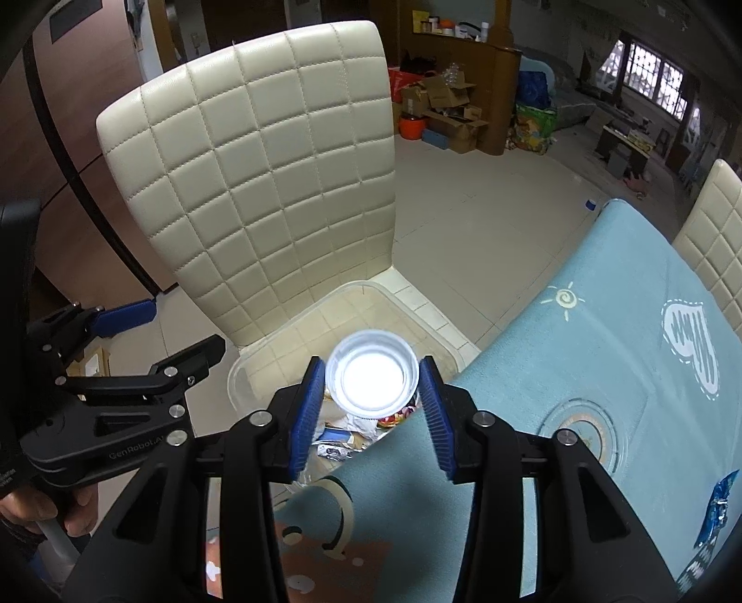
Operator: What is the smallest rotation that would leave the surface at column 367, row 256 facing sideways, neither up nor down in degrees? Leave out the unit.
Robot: 4
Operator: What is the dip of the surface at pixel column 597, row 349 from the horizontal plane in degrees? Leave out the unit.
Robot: 0
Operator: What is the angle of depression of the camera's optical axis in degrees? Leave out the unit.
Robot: 54
